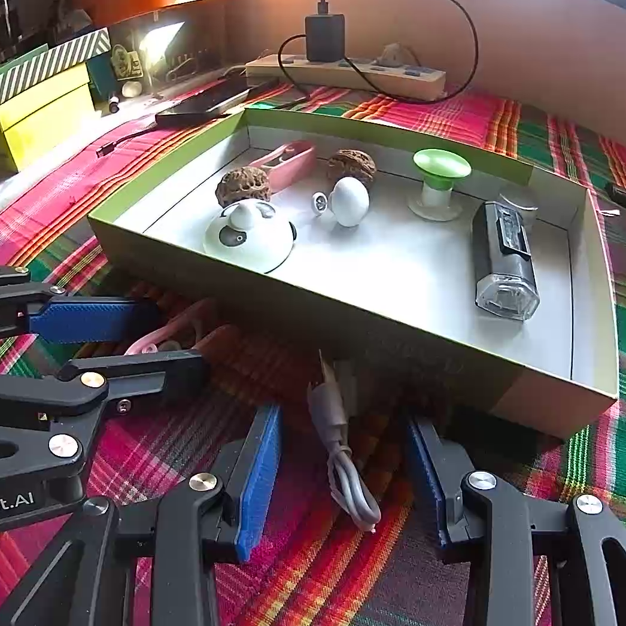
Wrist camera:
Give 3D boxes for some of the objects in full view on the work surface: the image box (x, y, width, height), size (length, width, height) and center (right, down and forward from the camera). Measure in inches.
1. white cable: [308, 361, 73, 171], [2.1, 0.5, 0.6], [0.3, 1.8, 4.4] in

